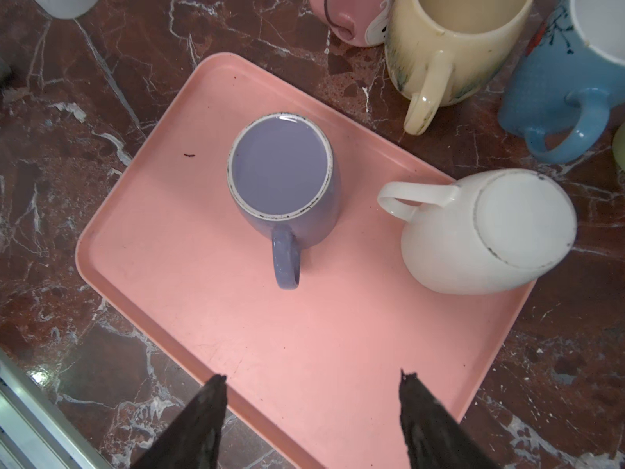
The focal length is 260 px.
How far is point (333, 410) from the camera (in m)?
0.232
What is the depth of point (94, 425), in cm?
25.5
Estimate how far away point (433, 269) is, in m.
0.191
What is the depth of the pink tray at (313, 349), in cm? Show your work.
True size ≈ 38.1 cm
Edge pixels: (135, 156), (475, 392)
Apparent size = √((475 - 135)² + (392 - 156)²) = 414 px
Depth = focal length × true size / apparent size = 260 × 38.1 / 414 = 23.9 cm
